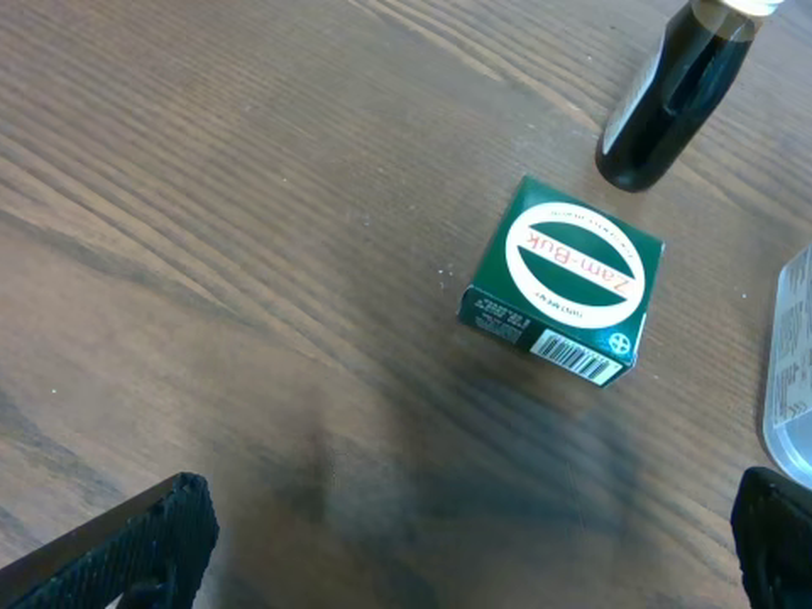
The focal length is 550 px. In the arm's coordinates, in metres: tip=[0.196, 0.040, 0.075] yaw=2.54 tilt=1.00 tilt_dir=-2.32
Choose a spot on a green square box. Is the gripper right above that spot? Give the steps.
Green square box: pixel (555, 296)
Spot straight below the gripper: (389, 554)
Gap right in the picture ~ 0.050 m
Gap up in the picture ~ 0.085 m
Picture right, in the arm's axes = (cos(yaw), sin(yaw)) = (cos(2.54), sin(2.54)) = (-0.824, 0.566)
Picture up, in the arm's axes = (-sin(yaw), cos(yaw)) = (-0.566, -0.824)
Move = gap right * picture right + gap up * picture up = 0.050 * (-0.824, 0.566) + 0.085 * (-0.566, -0.824) = (-0.089, -0.042) m
New position = tip + move = (0.196, 0.040) + (-0.089, -0.042) = (0.107, -0.002) m
Distance to move = sqrt((-0.089)**2 + (-0.042)**2) = 0.098 m
Lined up (within 0.02 m)? 0.098 >= 0.02, so no
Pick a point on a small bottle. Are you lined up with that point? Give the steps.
Small bottle: pixel (684, 78)
Spot straight below the gripper: (389, 554)
Gap right in the picture ~ 0.095 m
Gap up in the picture ~ 0.169 m
Picture right, in the arm's axes = (cos(yaw), sin(yaw)) = (cos(2.54), sin(2.54)) = (-0.824, 0.566)
Picture up, in the arm's axes = (-sin(yaw), cos(yaw)) = (-0.566, -0.824)
Move = gap right * picture right + gap up * picture up = 0.095 * (-0.824, 0.566) + 0.169 * (-0.566, -0.824) = (-0.174, -0.085) m
New position = tip + move = (0.196, 0.040) + (-0.174, -0.085) = (0.022, -0.045) m
Distance to move = sqrt((-0.174)**2 + (-0.085)**2) = 0.194 m
Lined up (within 0.02 m)? 0.194 >= 0.02, so no
